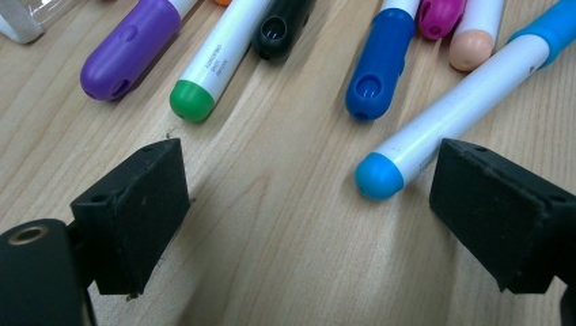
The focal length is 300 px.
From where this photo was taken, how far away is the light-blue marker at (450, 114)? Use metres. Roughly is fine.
0.10 m

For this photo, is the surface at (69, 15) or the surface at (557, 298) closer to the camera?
The surface at (557, 298)

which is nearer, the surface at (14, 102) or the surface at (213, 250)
The surface at (213, 250)

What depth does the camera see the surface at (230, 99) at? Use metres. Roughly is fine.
0.12 m

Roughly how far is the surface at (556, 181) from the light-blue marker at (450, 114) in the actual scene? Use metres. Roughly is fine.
0.05 m

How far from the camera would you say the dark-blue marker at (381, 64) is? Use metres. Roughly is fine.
0.10 m

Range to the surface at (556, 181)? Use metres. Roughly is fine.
0.10 m

